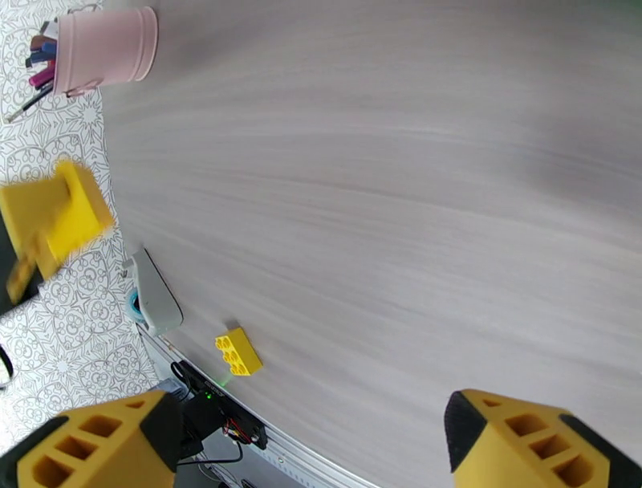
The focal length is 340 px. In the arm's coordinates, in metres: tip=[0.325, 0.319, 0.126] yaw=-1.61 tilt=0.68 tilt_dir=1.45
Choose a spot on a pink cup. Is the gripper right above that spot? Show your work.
Pink cup: pixel (105, 48)
Where the gripper would land: (455, 270)
Error right in the picture ≈ -0.300 m
Error up in the picture ≈ 0.163 m
Picture right, in the arm's axes = (cos(yaw), sin(yaw)) = (cos(-1.61), sin(-1.61)) = (-0.039, -0.999)
Picture up, in the arm's axes = (-sin(yaw), cos(yaw)) = (0.999, -0.039)
Move = error right × picture right + error up × picture up = -0.300 × (-0.039, -0.999) + 0.163 × (0.999, -0.039) = (0.175, 0.293) m
New position = tip + move = (0.325, 0.319) + (0.175, 0.293) = (0.500, 0.612) m
Distance to move = √(0.175² + 0.293²) = 0.341 m
Lined up (within 0.02 m)? 0.341 ≥ 0.02, so no
